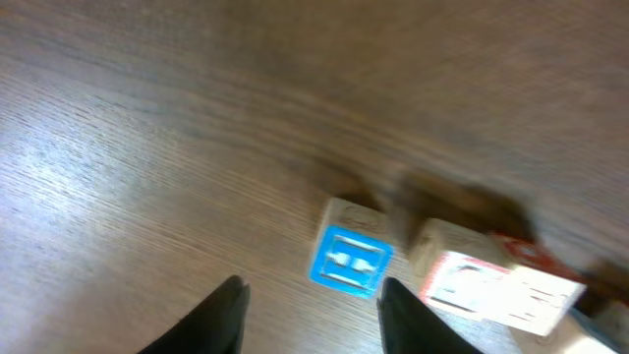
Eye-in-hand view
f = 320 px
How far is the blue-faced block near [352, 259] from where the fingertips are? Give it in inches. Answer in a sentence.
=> The distance separating the blue-faced block near [352, 259] from the fingertips is 1.7 in.
